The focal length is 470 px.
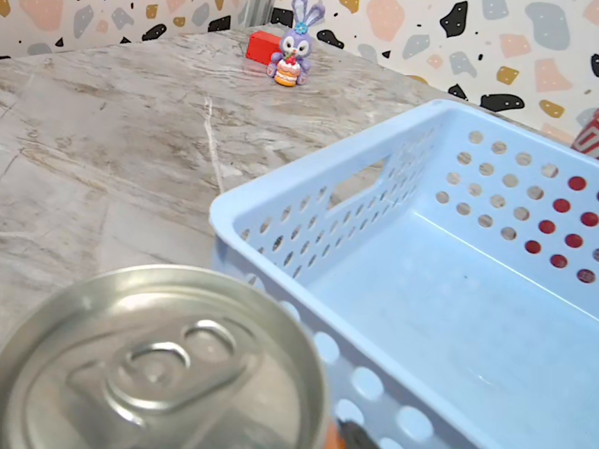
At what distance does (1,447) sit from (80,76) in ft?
1.418

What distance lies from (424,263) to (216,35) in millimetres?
444

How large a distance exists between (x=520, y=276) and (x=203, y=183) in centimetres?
21.7

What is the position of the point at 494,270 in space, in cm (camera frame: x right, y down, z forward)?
(12.0, 2.6, 36.5)

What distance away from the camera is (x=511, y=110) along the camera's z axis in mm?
687

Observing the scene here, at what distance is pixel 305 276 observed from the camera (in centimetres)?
26.9

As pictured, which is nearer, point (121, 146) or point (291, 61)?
point (121, 146)

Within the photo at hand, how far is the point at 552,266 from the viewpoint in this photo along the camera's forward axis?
35.9cm

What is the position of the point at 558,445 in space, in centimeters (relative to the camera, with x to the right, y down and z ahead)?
(10.9, 9.1, 26.3)

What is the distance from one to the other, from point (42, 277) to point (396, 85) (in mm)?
533

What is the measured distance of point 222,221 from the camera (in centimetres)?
16.6

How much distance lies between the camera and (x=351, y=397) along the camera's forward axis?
15.5 centimetres

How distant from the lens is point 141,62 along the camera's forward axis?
0.488 m

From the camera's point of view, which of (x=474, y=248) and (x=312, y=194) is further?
(x=474, y=248)

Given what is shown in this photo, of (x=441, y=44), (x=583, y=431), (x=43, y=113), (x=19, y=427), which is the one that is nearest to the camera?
(x=19, y=427)

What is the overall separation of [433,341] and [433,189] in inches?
4.83

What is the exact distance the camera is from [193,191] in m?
0.328

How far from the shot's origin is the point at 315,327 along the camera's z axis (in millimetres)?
150

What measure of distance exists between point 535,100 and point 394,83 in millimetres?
162

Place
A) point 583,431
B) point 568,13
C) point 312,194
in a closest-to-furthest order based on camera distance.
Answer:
point 312,194 < point 583,431 < point 568,13

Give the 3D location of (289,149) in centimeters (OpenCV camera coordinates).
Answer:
(-1.1, -6.2, 42.4)

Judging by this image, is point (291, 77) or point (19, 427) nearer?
point (19, 427)

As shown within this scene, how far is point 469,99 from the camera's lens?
0.704 m
